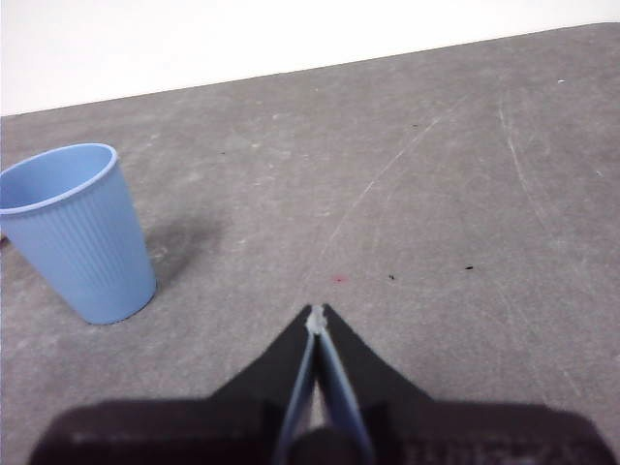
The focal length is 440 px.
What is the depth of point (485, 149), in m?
0.41
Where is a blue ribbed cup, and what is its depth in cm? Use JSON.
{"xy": [68, 213], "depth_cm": 23.2}
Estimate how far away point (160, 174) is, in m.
0.48
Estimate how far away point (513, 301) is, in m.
0.27
